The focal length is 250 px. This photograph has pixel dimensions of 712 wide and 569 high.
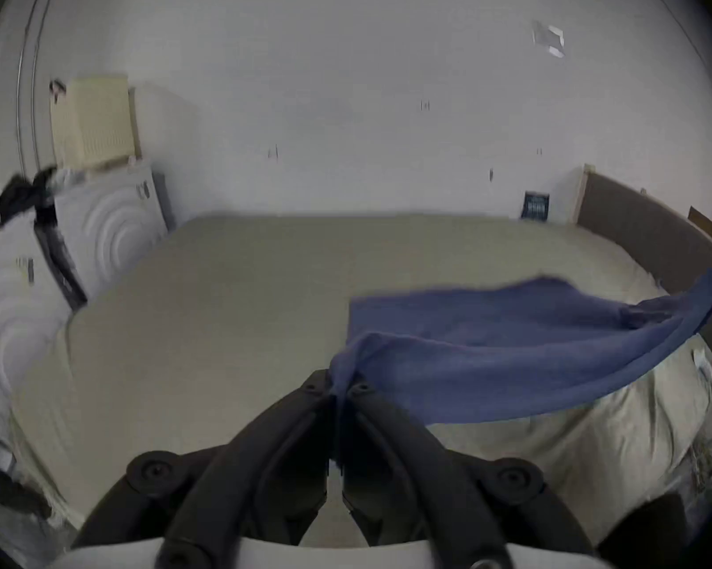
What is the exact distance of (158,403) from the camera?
0.286m

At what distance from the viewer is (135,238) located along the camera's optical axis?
769 mm

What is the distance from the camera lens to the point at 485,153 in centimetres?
92.7

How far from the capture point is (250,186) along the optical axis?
1.019m

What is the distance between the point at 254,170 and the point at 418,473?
3.859 feet

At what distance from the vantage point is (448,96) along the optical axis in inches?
31.39

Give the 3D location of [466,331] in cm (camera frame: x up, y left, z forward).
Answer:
(-8.5, -19.6, 41.7)

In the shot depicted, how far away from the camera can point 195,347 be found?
1.284ft

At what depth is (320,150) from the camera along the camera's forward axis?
37.02 inches

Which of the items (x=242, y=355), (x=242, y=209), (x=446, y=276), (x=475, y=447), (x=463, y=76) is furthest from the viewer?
(x=242, y=209)

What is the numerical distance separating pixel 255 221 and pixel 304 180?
0.915ft

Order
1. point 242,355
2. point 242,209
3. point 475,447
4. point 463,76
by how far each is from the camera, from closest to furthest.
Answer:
1. point 475,447
2. point 242,355
3. point 463,76
4. point 242,209

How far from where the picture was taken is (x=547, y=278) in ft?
1.896

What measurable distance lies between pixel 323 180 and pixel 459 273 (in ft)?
2.324

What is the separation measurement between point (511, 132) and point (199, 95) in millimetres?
1426

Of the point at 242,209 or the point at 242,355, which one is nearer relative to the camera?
the point at 242,355

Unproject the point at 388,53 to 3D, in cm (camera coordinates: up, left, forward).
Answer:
(90.3, -14.8, 70.2)

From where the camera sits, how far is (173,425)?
0.866ft

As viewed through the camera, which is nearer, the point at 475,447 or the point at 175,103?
the point at 475,447

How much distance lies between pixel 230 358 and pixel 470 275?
0.575m

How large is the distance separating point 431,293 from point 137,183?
3.939 ft

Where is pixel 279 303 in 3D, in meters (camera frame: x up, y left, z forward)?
(-0.040, 0.157, 0.503)

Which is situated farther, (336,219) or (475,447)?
(336,219)
